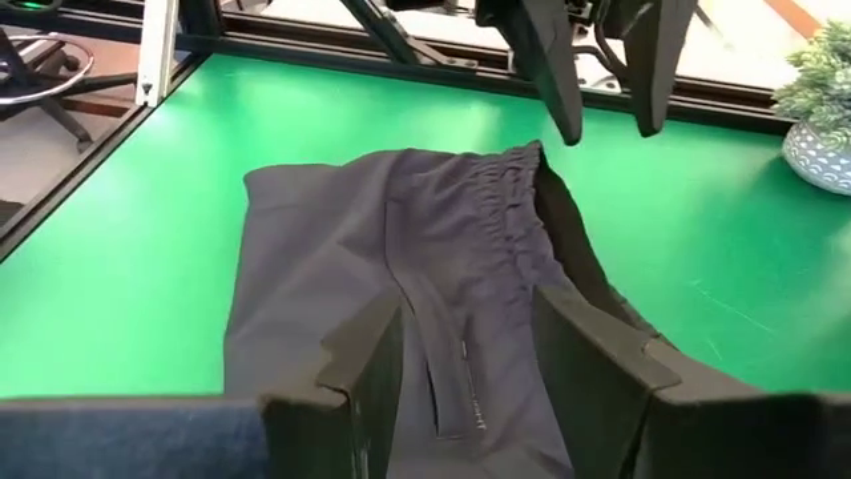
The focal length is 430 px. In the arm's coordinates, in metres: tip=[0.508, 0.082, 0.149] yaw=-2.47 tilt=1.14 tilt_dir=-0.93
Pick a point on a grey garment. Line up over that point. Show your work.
Grey garment: at (412, 221)
Going straight down, the gripper lands at: (433, 452)
Offset right in the picture ≈ -0.012 m
Offset up in the picture ≈ 0.145 m
Picture right, in the arm's axes = (cos(yaw), sin(yaw)) = (cos(-2.47), sin(-2.47)) = (-0.783, -0.622)
Picture up, in the arm's axes = (-sin(yaw), cos(yaw)) = (0.622, -0.783)
Move = offset right · picture right + offset up · picture up = -0.012 · (-0.783, -0.622) + 0.145 · (0.622, -0.783) = (0.100, -0.106) m
Goal = tip + move = (0.508, 0.082) + (0.100, -0.106) = (0.608, -0.024) m
Length of the move = √(0.100² + (-0.106)²) = 0.146 m
Lined up before moving (within 0.02 m)? 0.146 ≥ 0.02, so no
